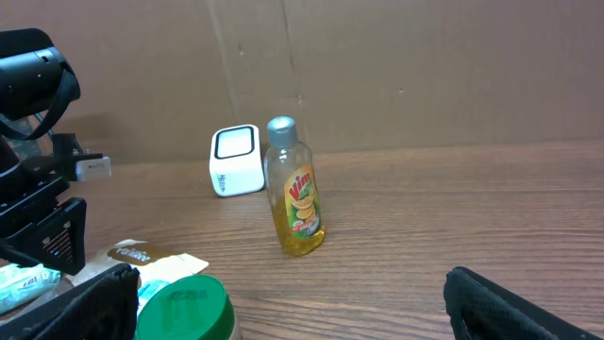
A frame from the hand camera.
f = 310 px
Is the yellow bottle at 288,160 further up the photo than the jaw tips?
yes
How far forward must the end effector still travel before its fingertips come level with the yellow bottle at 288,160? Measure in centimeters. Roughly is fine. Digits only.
23
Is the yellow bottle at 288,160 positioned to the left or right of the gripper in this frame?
left
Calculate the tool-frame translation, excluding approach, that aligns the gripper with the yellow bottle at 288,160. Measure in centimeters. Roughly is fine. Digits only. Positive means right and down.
[-1, 6]
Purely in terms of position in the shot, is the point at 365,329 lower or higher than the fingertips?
lower
